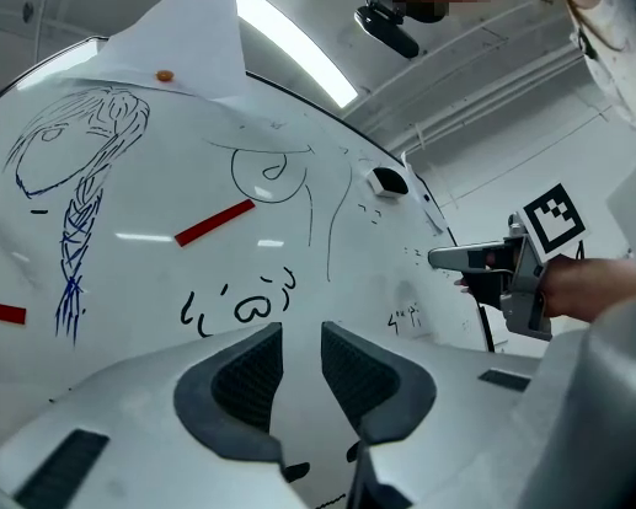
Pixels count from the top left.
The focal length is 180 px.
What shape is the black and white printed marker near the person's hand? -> Square
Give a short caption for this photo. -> Gripper facing a doodled whiteboard
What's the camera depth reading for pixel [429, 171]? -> ~82.9 inches
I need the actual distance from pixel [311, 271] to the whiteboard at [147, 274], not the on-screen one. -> ~5.5 inches
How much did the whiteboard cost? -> Can't tell from the photo
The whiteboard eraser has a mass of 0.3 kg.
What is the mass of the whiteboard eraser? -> 0.3 kg
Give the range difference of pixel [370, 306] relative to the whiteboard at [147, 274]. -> ~4.7 inches
